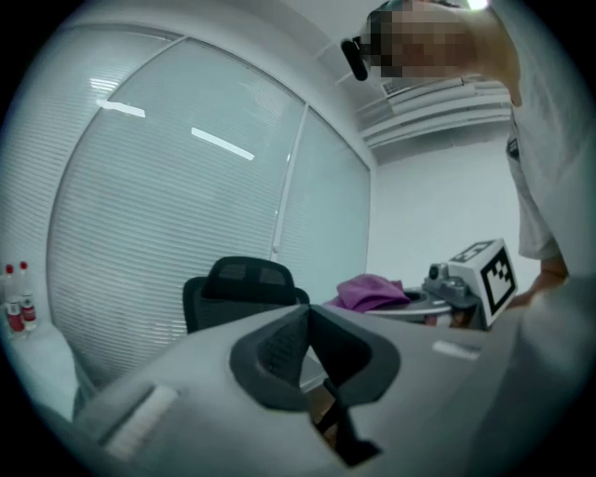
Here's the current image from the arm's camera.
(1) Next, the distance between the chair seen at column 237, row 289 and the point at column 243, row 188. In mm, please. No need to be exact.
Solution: 466
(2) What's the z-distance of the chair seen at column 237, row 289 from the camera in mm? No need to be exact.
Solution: 495
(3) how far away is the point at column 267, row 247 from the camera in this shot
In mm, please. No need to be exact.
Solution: 723
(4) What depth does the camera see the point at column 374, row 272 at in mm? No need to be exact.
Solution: 1388
